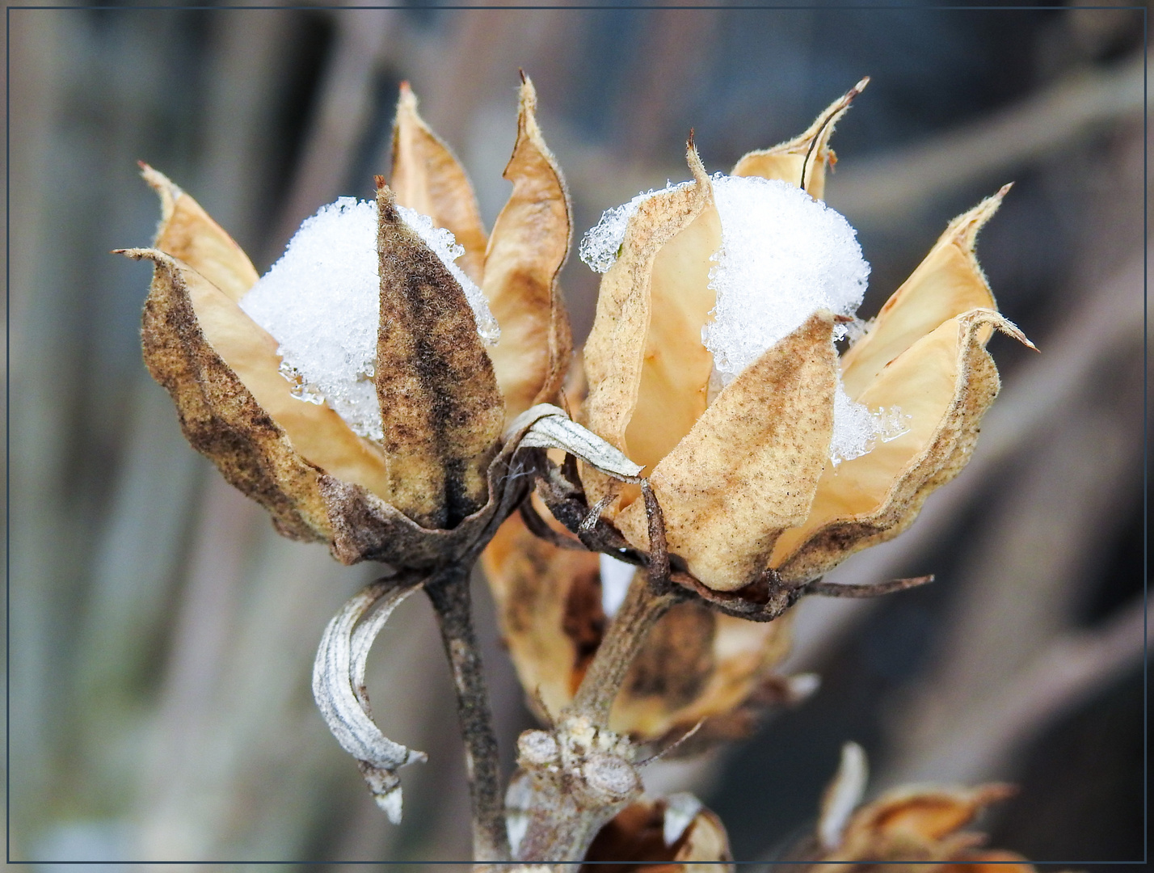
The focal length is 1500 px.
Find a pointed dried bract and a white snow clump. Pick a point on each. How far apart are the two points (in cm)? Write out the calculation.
Pointed dried bract: pixel (530, 269), depth ~ 9.3 cm
White snow clump: pixel (772, 284), depth ~ 8.6 cm
Difference in the image plane ~ 1.4 cm
Depth difference = 9.3 - 8.6 = 0.7 cm
Straight-line distance = sqrt(difference in the image plane**2 + depth difference**2) = sqrt(1.4**2 + 0.7**2) = 1.6 cm
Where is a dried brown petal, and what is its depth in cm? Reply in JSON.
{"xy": [654, 328], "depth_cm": 8.6}
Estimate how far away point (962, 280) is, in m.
0.089
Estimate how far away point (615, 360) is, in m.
0.085
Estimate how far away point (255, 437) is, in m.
0.087
